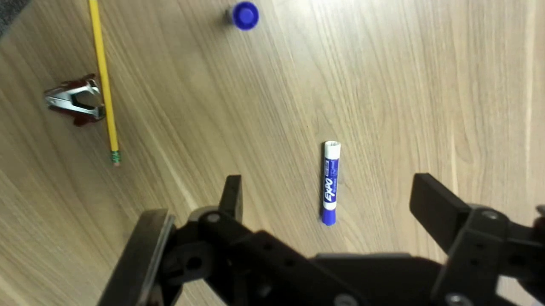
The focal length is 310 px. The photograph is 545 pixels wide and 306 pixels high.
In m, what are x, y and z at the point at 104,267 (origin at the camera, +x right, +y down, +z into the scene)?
(-0.223, 0.149, 0.412)

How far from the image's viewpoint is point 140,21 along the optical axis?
1.001 ft

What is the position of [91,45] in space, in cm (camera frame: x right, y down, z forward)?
(-17.9, -10.7, 30.8)

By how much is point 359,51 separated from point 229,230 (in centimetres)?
29.7

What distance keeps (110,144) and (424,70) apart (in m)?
0.368

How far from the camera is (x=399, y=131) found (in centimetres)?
39.2

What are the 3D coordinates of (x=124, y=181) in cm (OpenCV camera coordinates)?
(-17.5, 3.2, 36.9)

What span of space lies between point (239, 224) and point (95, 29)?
28.7cm

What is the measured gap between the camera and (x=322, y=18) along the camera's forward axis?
327mm

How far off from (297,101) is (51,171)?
0.289m

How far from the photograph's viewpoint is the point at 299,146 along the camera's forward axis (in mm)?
382

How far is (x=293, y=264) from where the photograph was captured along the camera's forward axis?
0.086 m

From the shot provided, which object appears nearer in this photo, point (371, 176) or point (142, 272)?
point (142, 272)

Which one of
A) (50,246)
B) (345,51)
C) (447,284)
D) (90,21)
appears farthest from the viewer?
(50,246)

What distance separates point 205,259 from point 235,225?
0.055 feet

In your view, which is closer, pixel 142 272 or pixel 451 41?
pixel 142 272

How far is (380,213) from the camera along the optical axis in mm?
440

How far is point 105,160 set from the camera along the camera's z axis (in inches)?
13.98

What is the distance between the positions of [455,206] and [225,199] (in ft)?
0.314

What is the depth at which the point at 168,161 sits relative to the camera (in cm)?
36.6

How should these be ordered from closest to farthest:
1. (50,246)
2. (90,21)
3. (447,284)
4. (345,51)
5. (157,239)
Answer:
(447,284)
(157,239)
(90,21)
(345,51)
(50,246)

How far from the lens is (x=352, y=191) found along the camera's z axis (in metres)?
0.418

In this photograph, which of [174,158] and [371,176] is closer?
[174,158]
